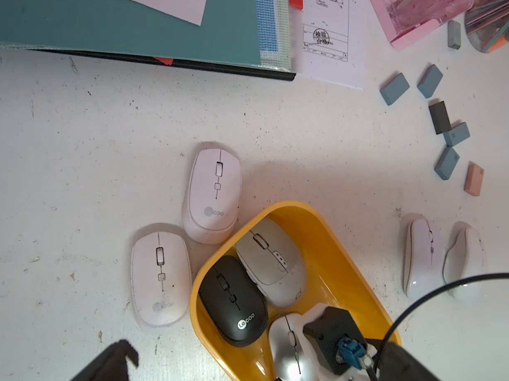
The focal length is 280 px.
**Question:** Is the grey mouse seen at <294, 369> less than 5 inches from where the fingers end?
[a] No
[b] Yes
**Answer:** [a] No

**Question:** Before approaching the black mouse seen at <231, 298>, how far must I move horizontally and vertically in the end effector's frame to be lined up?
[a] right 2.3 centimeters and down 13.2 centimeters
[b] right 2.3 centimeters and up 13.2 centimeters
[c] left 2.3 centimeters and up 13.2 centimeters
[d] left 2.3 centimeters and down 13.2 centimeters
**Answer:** [d] left 2.3 centimeters and down 13.2 centimeters

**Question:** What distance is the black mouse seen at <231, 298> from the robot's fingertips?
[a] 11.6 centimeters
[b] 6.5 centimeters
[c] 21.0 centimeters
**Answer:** [c] 21.0 centimeters

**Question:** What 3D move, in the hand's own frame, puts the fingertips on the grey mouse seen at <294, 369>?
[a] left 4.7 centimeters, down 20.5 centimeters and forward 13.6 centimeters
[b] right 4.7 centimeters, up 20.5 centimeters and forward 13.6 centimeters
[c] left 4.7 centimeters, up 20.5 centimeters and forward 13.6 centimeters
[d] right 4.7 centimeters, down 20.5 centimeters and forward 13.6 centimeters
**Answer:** [d] right 4.7 centimeters, down 20.5 centimeters and forward 13.6 centimeters

